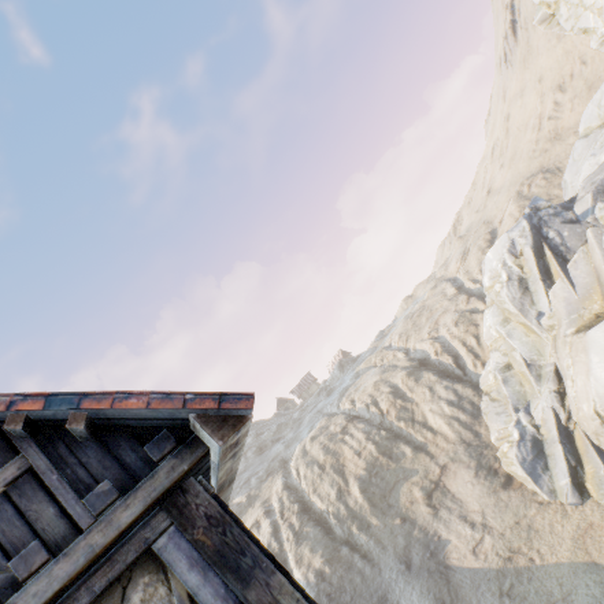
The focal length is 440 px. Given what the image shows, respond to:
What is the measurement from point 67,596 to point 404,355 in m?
47.7

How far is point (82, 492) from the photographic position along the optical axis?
2.26m

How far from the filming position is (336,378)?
75.6m

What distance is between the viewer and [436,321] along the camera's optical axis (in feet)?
148

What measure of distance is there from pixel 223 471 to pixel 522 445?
25.9 meters

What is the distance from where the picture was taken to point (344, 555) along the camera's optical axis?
91.5 feet

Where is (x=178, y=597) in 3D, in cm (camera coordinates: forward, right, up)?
(220, -66, -159)

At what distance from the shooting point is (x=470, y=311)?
39.3 meters

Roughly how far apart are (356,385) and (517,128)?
1515 inches

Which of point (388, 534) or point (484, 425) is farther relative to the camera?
point (484, 425)

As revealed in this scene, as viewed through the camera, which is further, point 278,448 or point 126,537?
point 278,448

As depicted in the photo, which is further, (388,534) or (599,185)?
(388,534)

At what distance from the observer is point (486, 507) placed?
24018 mm

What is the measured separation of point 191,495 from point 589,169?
1373 inches

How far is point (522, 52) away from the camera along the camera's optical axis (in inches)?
2447

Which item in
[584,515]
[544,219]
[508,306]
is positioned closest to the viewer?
[584,515]

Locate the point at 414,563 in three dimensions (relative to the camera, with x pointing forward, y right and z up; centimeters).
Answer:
(2434, 639, -1506)

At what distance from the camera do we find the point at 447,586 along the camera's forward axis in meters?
21.6

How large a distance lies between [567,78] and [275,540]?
53.5m

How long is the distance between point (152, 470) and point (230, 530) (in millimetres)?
579

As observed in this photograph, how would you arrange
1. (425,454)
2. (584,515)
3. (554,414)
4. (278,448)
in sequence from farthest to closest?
(278,448)
(425,454)
(554,414)
(584,515)

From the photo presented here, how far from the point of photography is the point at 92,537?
6.94ft

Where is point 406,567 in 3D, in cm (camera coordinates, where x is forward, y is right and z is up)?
(2443, 595, -1538)
